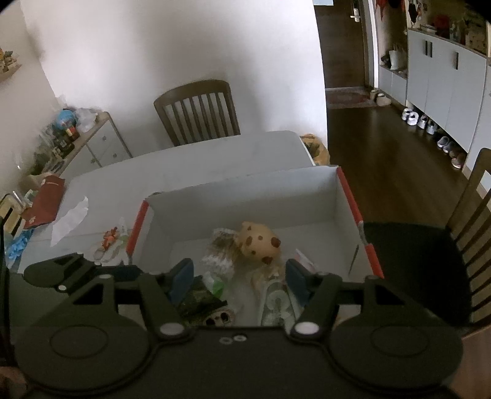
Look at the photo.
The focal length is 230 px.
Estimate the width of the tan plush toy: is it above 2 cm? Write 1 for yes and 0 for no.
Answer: 1
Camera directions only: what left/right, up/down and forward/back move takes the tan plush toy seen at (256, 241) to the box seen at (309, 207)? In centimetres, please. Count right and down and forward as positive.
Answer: [8.1, -3.9, 6.7]
